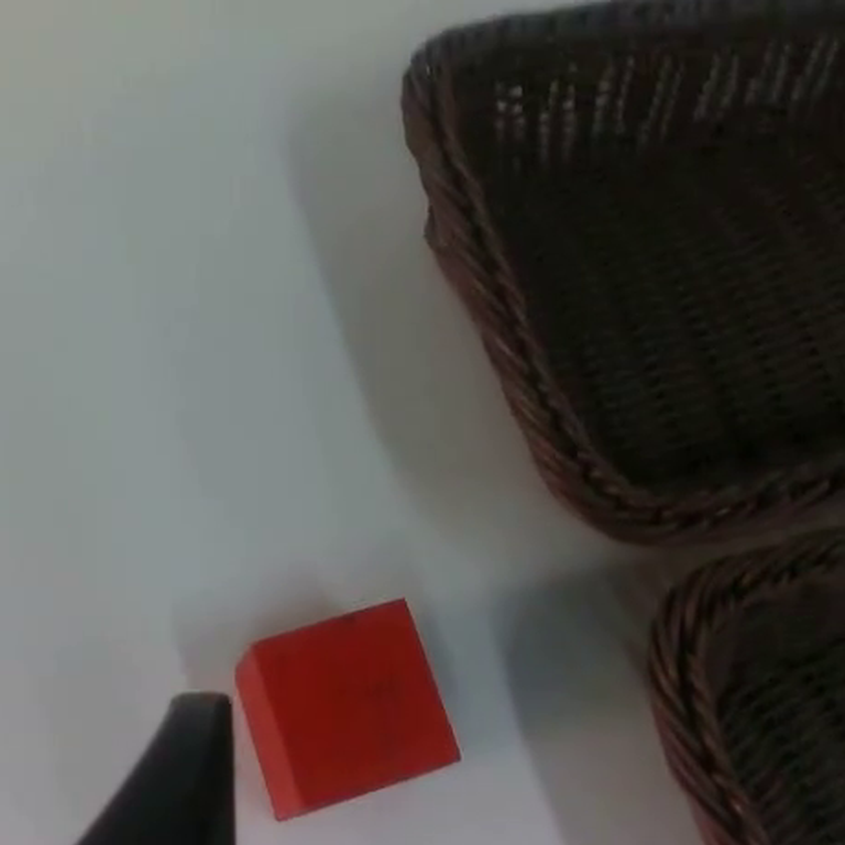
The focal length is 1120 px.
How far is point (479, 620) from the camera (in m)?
0.383
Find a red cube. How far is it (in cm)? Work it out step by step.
Location: (341, 704)
Edge pixels: (253, 736), (431, 678)
Size in pixels = √((431 - 253)² + (736 - 678)²) = 187 px
Real size ≈ 5.7 cm
Distance from the camera = focal length · real size / size in pixels = 1120 · 5.7 / 187 = 34.1 cm
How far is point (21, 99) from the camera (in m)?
0.431
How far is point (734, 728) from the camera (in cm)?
36.8
